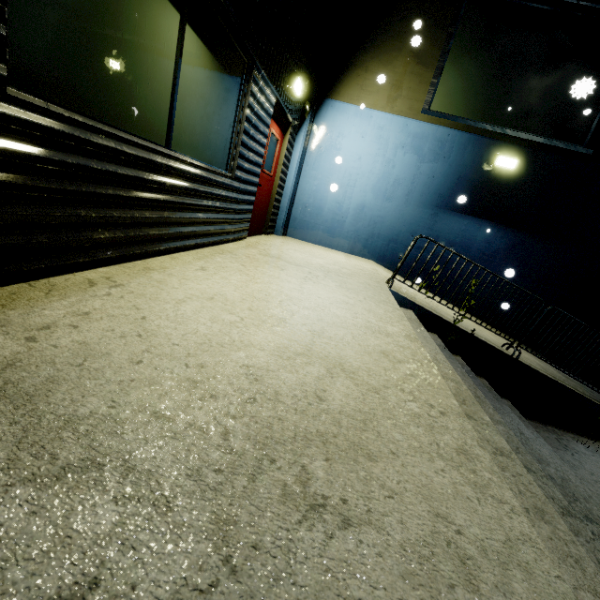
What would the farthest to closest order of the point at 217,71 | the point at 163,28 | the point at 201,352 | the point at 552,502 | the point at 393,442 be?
the point at 217,71 → the point at 163,28 → the point at 552,502 → the point at 201,352 → the point at 393,442

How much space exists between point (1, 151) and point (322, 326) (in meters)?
2.15

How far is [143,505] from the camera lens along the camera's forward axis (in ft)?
2.64

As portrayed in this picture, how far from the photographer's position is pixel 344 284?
13.9 feet

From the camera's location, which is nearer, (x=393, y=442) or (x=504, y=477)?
(x=393, y=442)

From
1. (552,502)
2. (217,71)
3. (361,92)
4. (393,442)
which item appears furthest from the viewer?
(361,92)

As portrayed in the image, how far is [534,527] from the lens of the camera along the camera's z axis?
1407 millimetres

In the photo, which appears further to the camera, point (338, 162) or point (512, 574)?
point (338, 162)

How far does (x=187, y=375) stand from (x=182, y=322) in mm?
561

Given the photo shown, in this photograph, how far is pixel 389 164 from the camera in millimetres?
7605

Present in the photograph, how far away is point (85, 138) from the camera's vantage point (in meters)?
1.94

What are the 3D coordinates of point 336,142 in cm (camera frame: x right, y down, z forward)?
(92, -403, 766)

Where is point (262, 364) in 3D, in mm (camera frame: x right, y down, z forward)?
(-208, 352, 1645)

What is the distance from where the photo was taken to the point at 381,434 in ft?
4.40

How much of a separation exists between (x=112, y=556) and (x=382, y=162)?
8.43 meters

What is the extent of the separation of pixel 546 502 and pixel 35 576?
2.13 meters

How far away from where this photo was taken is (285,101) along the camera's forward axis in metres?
5.71

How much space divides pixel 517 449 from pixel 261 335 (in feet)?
7.54

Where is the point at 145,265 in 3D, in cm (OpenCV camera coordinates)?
(-141, -31, 273)

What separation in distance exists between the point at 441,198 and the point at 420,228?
0.86 meters

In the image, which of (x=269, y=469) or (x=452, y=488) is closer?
(x=269, y=469)

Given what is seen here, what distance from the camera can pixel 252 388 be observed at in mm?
1416

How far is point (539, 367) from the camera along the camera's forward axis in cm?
529
